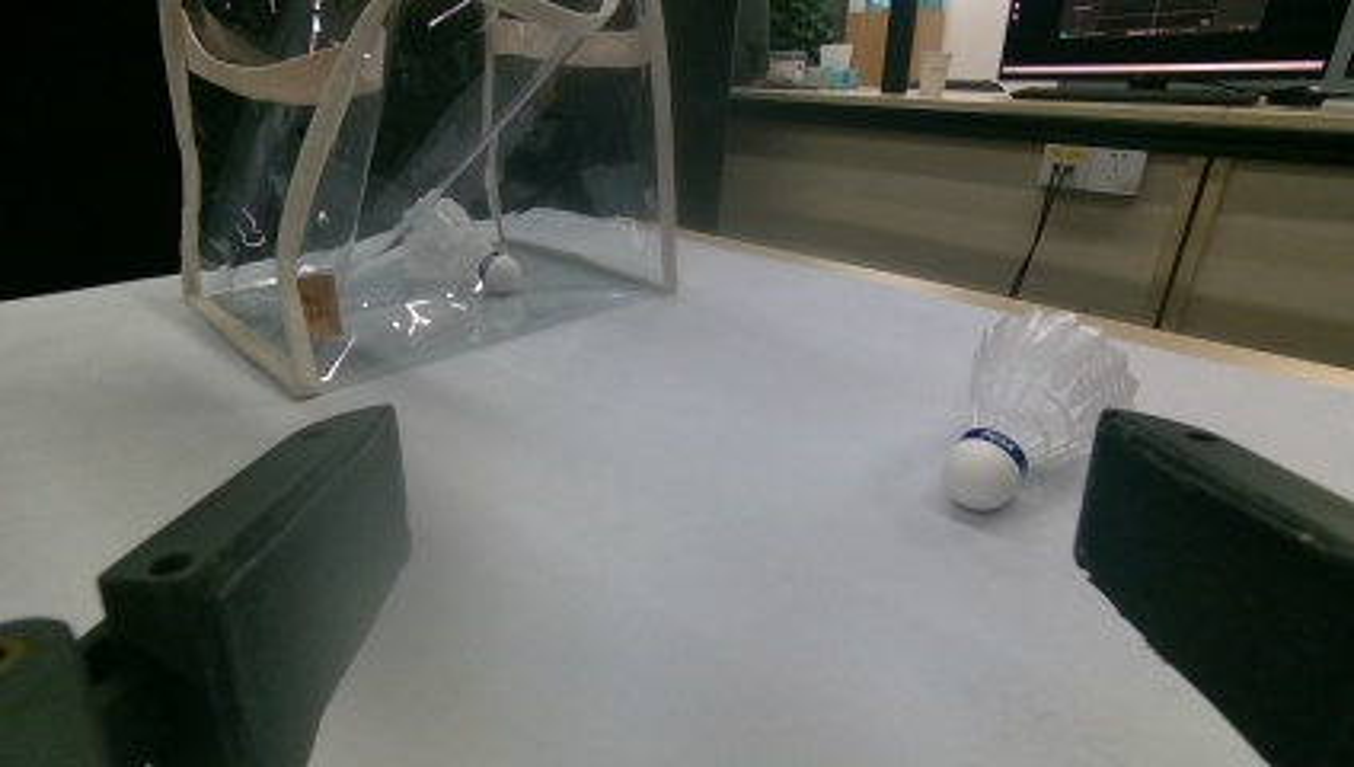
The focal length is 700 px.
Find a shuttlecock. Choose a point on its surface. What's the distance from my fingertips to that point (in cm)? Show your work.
Where the fingertips would meet: pixel (730, 422), depth ≈ 11.2 cm
Shuttlecock: pixel (1052, 372), depth ≈ 25.5 cm
Ahead = object depth - fingertip depth = 25.5 - 11.2 = 14.3 cm
Right of the fingertips ≈ 13.0 cm
Down from the fingertips ≈ -1.0 cm
Straight-line distance = sqrt(ahead^2 + right^2 + down^2) = sqrt(14.3^2 + 13.0^2 + (-1.0)^2) = 19.4 cm
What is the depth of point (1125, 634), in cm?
19.6
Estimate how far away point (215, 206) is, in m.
0.40
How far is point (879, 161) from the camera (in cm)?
139.4
